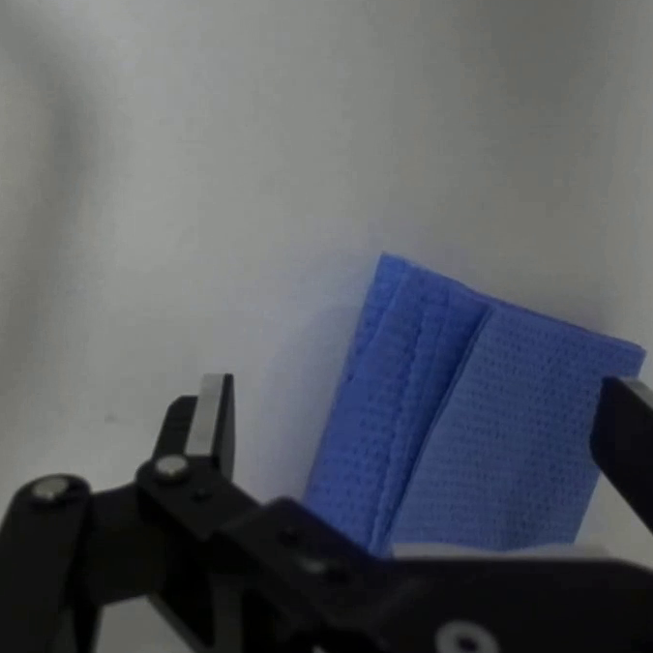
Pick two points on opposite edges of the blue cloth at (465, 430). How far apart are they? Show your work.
Real size ≈ 7.6 cm
Edge pixels: (425, 541), (512, 306)
Size in the image = sqrt((512 - 425)^2 + (541 - 306)^2) = 251 px
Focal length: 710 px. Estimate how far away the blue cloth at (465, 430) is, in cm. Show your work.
Depth = focal length * real size / size in the image = 710 * 7.6 / 251 = 21.5 cm
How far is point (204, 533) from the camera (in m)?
0.10
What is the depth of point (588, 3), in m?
0.22
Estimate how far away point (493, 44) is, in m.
0.20
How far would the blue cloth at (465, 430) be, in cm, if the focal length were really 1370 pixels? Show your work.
Depth = focal length * real size / size in the image = 1370 * 7.6 / 251 = 41.5 cm
